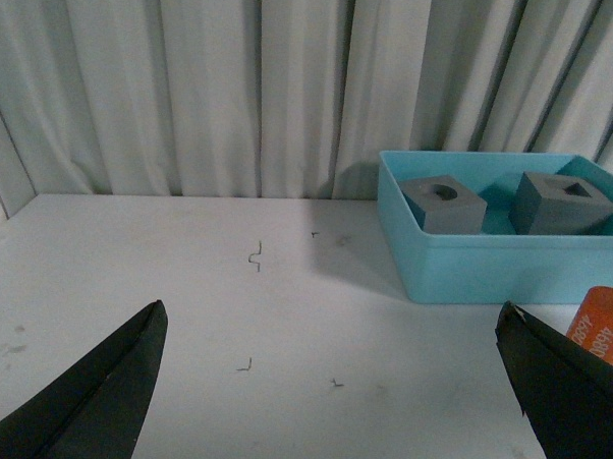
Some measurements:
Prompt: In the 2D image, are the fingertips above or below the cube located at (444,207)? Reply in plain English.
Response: The fingertips appear below the cube located at (444,207) in the 2D image.

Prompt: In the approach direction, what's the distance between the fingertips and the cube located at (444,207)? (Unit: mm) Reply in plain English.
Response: Moving straight along its axis, the tool tip reaches the level of the cube located at (444,207) after 361mm.

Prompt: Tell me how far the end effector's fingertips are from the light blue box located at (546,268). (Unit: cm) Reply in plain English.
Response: The light blue box located at (546,268) is located 44.1cm from the end effector's fingertips.

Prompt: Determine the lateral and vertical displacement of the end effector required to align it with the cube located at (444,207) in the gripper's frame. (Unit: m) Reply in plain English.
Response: Aligning the claw with the cube located at (444,207) in the gripper frame takes 0.185m to the right and 0.164m down.

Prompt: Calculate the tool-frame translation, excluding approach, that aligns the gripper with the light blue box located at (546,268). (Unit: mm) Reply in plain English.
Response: The alignment correction needed for the light blue box located at (546,268) in the gripper frame is 277mm to the right and 198mm down.

